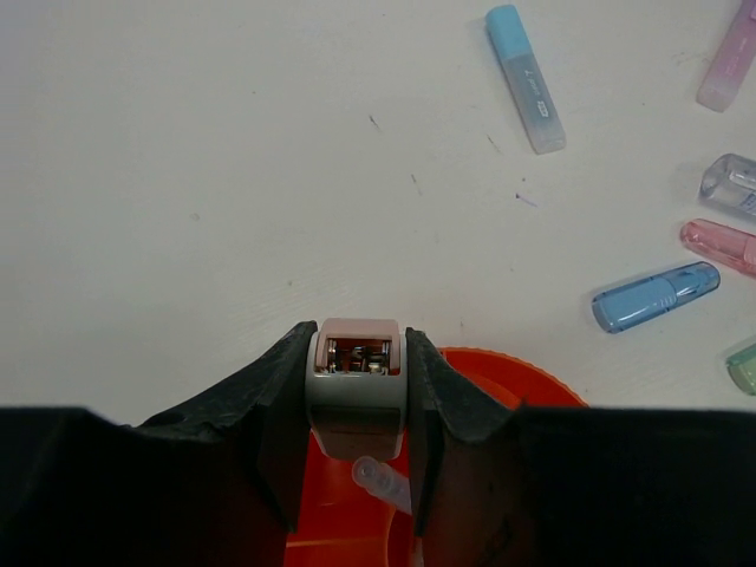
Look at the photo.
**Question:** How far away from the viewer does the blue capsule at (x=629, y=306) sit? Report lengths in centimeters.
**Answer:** Roughly 28.7 centimeters

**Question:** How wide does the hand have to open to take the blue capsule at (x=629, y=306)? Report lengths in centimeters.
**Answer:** Roughly 2.4 centimeters

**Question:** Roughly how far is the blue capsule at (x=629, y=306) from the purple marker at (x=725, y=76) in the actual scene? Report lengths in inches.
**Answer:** Roughly 7.8 inches

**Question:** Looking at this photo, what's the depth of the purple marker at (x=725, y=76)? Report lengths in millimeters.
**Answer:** Roughly 335 millimeters

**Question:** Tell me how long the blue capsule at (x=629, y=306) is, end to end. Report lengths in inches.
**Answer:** Roughly 3.4 inches

